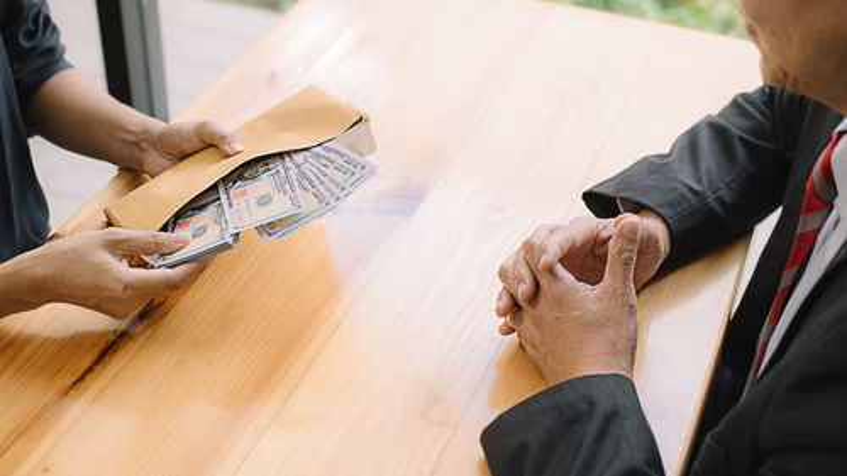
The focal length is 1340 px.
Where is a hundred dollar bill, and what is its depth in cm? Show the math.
Position in the image: (200, 231)
Opposite edges: (163, 266), (222, 205)
Size in the image = √((222 - 163)² + (266 - 205)²) = 85 px
Actual size ≈ 7.4 cm
Depth = focal length × actual size / size in the image = 1340 × 7.4 / 85 = 116.7 cm
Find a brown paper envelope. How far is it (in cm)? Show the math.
Position in the image: (256, 141)
Opposite edges: (110, 219), (344, 104)
Size in the image = √((344 - 110)² + (219 - 104)²) = 261 px
Actual size ≈ 23.8 cm
Depth = focal length × actual size / size in the image = 1340 × 23.8 / 261 = 122.2 cm
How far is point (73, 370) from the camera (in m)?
1.104
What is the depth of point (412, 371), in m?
1.111
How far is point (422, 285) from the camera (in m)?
1.184
